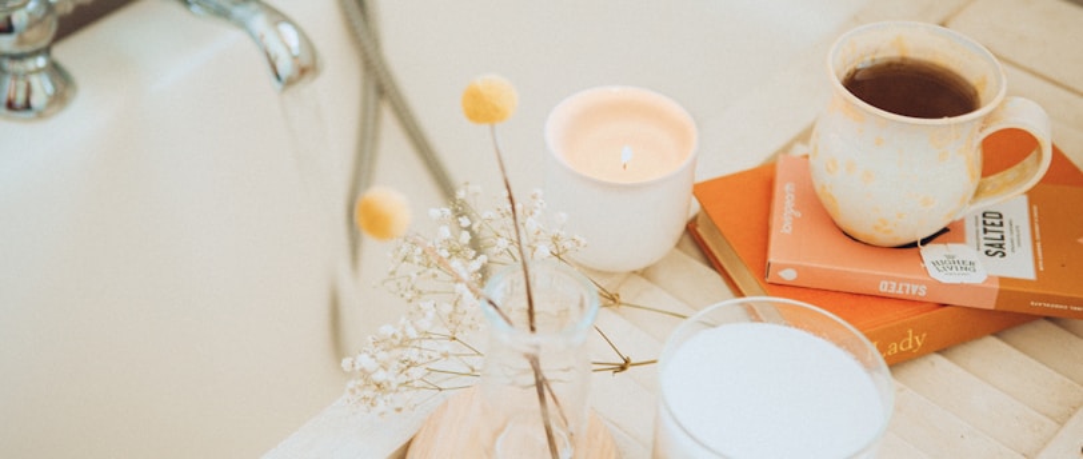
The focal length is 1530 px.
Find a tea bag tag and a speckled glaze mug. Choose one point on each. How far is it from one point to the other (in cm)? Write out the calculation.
Tea bag tag: pixel (954, 263), depth ≈ 77.3 cm
Speckled glaze mug: pixel (911, 150), depth ≈ 73.1 cm
Offset across the image ≈ 6.4 cm
Depth offset = 77.3 - 73.1 = 4.2 cm
Total distance = sqrt(offset across the image^2 + depth offset^2) = sqrt(6.4^2 + 4.2^2) = 7.7 cm
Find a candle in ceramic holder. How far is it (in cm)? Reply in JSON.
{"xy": [622, 174], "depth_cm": 80.3}
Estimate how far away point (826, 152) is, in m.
0.768
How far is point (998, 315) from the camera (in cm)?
78.6
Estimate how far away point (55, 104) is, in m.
1.004
